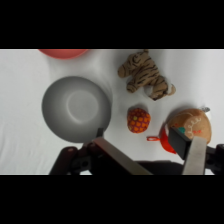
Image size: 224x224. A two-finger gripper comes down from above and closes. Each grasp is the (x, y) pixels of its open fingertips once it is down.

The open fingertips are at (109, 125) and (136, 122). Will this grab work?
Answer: No

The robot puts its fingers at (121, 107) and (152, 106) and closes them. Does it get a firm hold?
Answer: No

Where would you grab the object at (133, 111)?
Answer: [[123, 126], [152, 112]]

